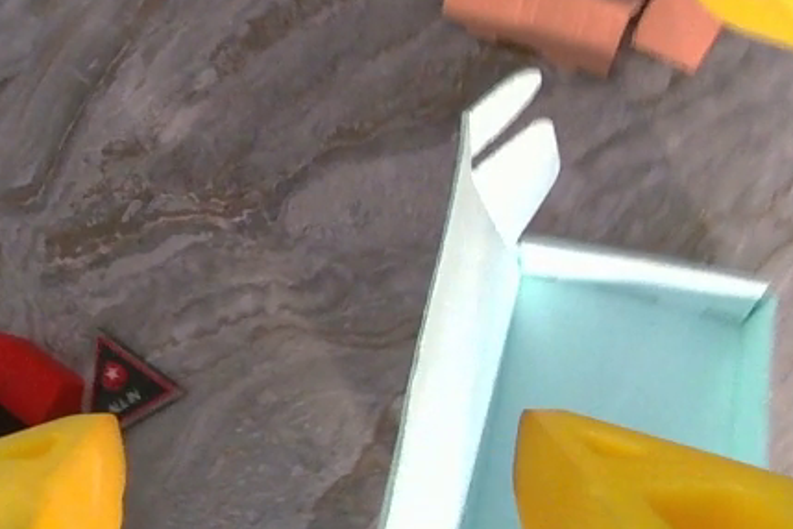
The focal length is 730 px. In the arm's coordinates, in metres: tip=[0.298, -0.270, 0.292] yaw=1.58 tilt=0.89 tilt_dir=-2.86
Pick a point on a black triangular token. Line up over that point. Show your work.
Black triangular token: pixel (134, 391)
Where the gripper would land: (503, 476)
Error right in the image ≈ -0.191 m
Error up in the image ≈ 0.045 m
Image right, in the arm's axes = (cos(yaw), sin(yaw)) = (cos(1.58), sin(1.58)) = (-0.009, 1.000)
Image up, in the arm's axes = (-sin(yaw), cos(yaw)) = (-1.000, -0.009)
Move = error right × image right + error up × image up = -0.191 × (-0.009, 1.000) + 0.045 × (-1.000, -0.009) = (-0.043, -0.191) m
Goal = tip + move = (0.298, -0.270) + (-0.043, -0.191) = (0.255, -0.461) m
Length of the move = √((-0.043)² + (-0.191)²) = 0.196 m
Lined up to begin with (within 0.02 m)? 0.196 ≥ 0.02, so no
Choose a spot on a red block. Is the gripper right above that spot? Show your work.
Red block: pixel (39, 391)
Where the gripper would land: (503, 476)
Error right in the image ≈ -0.235 m
Error up in the image ≈ 0.043 m
Image right, in the arm's axes = (cos(yaw), sin(yaw)) = (cos(1.58), sin(1.58)) = (-0.009, 1.000)
Image up, in the arm's axes = (-sin(yaw), cos(yaw)) = (-1.000, -0.009)
Move = error right × image right + error up × image up = -0.235 × (-0.009, 1.000) + 0.043 × (-1.000, -0.009) = (-0.041, -0.235) m
Goal = tip + move = (0.298, -0.270) + (-0.041, -0.235) = (0.257, -0.505) m
Length of the move = √((-0.041)² + (-0.235)²) = 0.239 m
Lined up (within 0.02 m)? 0.239 ≥ 0.02, so no
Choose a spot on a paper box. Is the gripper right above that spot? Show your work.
Paper box: pixel (655, 346)
Where the gripper would land: (503, 476)
Error right in the image ≈ 0.074 m
Error up in the image ≈ 0.054 m
Image right, in the arm's axes = (cos(yaw), sin(yaw)) = (cos(1.58), sin(1.58)) = (-0.009, 1.000)
Image up, in the arm's axes = (-sin(yaw), cos(yaw)) = (-1.000, -0.009)
Move = error right × image right + error up × image up = 0.074 × (-0.009, 1.000) + 0.054 × (-1.000, -0.009) = (-0.055, 0.074) m
Goal = tip + move = (0.298, -0.270) + (-0.055, 0.074) = (0.243, -0.196) m
Length of the move = √((-0.055)² + 0.074²) = 0.092 m
Lined up (within 0.02 m)? 0.092 ≥ 0.02, so no
